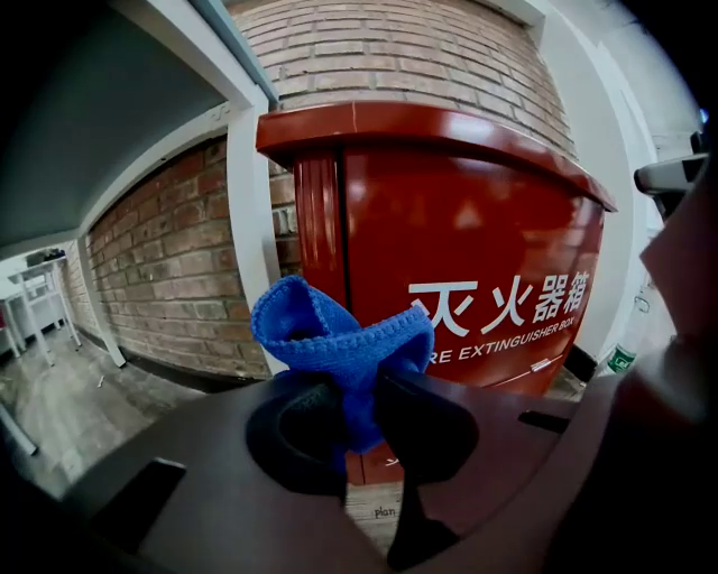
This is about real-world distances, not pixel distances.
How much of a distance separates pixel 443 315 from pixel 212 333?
531 millimetres

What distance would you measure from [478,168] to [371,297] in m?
0.095

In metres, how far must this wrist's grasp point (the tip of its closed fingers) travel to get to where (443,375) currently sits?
0.066

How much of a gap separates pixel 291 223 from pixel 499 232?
1.024 ft

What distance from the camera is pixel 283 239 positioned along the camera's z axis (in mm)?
302

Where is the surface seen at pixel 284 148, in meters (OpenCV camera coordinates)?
(-0.043, -0.079, 0.076)

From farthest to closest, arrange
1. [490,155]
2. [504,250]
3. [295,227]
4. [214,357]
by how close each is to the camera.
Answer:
[214,357]
[295,227]
[504,250]
[490,155]

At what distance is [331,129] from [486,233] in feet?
0.325

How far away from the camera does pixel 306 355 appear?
7.0cm

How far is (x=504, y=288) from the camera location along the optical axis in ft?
0.313

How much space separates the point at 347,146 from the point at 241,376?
0.587m

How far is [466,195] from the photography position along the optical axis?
77mm

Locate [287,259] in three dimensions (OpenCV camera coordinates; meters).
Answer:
(-0.140, -0.052, 0.314)

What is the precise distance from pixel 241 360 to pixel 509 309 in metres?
0.555

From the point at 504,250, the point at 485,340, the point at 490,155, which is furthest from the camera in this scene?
the point at 485,340

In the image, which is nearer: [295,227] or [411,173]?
[411,173]

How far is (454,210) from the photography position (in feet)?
0.261

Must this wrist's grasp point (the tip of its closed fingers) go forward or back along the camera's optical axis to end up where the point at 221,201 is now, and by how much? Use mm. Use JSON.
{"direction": "forward", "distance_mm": 159}

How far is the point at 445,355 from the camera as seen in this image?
112mm

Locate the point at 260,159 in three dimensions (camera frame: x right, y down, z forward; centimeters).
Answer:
(-16.1, -20.7, 21.5)

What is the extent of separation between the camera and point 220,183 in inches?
10.09

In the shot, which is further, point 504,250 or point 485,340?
point 485,340

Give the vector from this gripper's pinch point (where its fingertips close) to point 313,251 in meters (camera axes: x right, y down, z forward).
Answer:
(-0.033, -0.072, -0.020)

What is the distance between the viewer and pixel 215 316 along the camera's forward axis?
1.141ft

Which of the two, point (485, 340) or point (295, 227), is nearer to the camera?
point (485, 340)

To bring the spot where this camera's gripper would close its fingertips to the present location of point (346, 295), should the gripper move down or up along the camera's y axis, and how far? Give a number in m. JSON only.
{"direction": "up", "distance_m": 0.048}

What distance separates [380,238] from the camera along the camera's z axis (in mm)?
85
